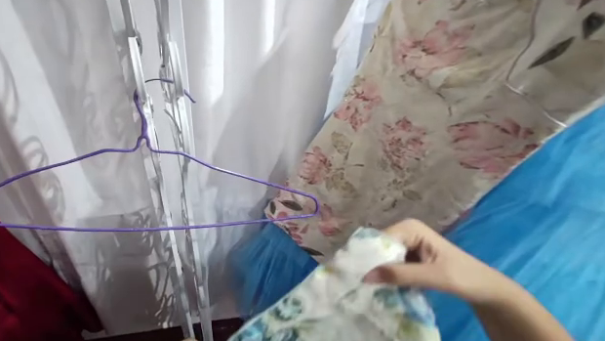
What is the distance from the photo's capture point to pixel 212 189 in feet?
2.458

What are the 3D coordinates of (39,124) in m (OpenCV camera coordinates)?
(-0.487, -0.103, 0.450)

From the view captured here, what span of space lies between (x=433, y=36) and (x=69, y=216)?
83.5cm

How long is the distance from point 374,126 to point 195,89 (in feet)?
1.133

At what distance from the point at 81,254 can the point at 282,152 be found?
608mm

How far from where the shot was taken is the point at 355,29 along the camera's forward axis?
0.625 meters

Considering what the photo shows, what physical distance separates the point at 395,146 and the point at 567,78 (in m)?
0.242

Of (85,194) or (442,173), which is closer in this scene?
(442,173)

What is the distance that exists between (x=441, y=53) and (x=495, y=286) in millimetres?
371

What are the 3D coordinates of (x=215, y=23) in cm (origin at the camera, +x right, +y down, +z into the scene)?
(-13.9, -33.1, 46.4)

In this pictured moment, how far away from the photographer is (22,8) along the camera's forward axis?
337 millimetres

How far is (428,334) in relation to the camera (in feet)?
1.092

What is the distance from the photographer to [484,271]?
33.5 centimetres

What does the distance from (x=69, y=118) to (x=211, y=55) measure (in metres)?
0.345

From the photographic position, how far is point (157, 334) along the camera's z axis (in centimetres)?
131.5

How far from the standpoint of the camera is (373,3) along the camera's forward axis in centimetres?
61.7

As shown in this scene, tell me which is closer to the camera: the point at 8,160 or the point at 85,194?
the point at 8,160

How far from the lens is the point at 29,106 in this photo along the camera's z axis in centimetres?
41.2

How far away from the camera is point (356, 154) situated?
0.669m

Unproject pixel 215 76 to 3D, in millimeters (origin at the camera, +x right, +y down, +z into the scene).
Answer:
(-159, -234, 541)

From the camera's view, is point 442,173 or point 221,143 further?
point 221,143
